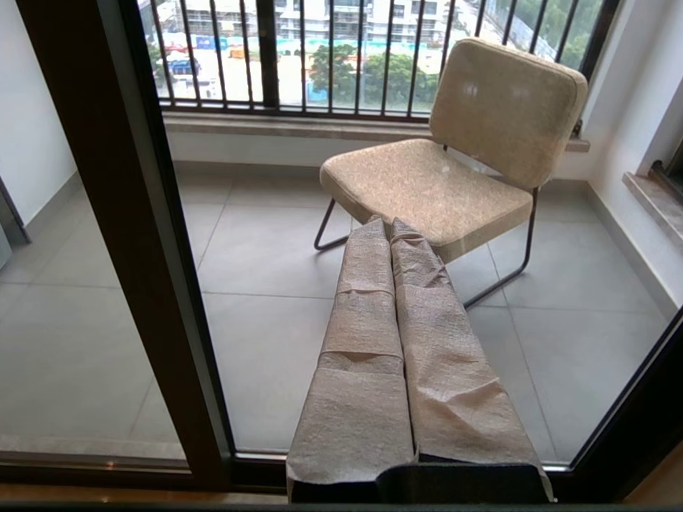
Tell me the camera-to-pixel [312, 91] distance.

2.21 meters

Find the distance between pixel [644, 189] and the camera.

1.77 meters

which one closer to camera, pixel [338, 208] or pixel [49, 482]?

pixel [49, 482]

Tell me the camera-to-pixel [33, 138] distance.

1.90 meters

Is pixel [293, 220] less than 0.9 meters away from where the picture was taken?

no

